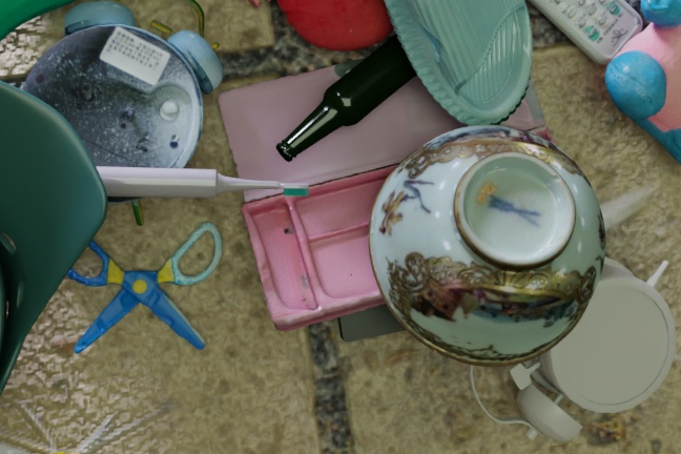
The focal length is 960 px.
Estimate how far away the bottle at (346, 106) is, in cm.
66.9
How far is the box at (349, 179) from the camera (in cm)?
68.9
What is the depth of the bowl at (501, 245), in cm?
61.0
